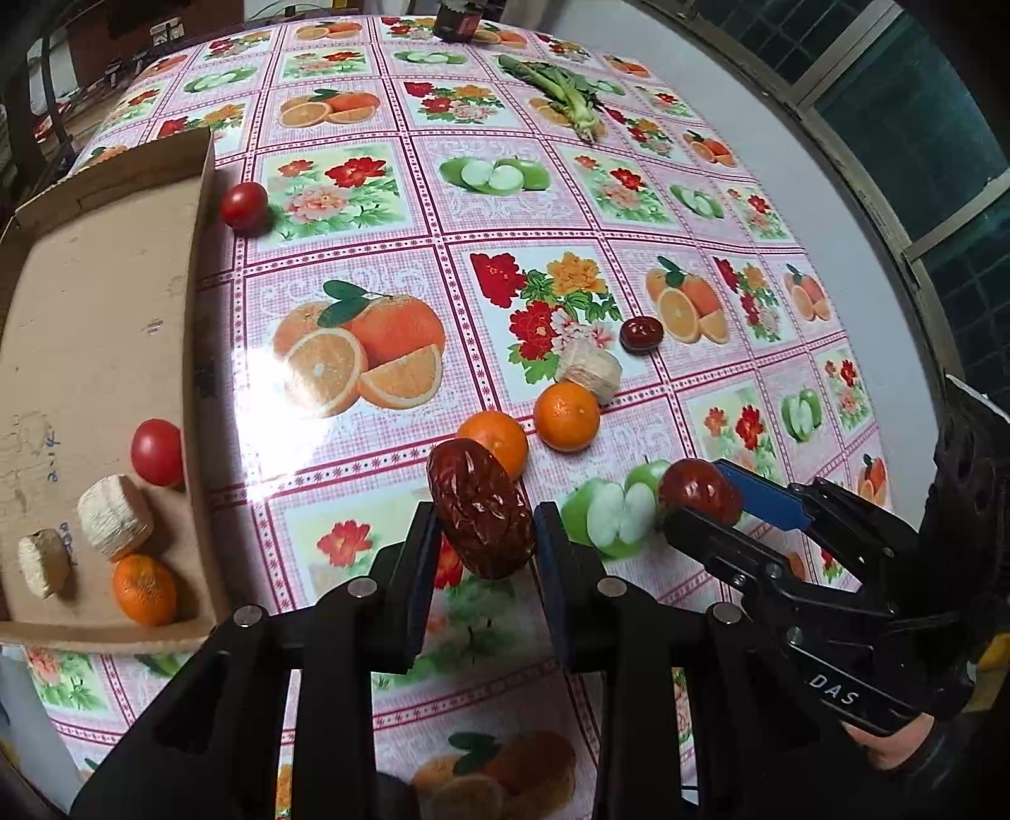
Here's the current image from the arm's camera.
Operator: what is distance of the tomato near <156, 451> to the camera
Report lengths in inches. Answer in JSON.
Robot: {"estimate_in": 4.8}
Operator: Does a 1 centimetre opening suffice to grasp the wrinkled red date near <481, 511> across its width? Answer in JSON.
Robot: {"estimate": false}
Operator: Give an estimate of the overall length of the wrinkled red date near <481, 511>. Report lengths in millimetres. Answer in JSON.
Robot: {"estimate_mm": 45}
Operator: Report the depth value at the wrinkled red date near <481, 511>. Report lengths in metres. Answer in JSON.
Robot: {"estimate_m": 0.110}
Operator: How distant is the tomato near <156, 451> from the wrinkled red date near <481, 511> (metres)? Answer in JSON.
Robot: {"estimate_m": 0.142}
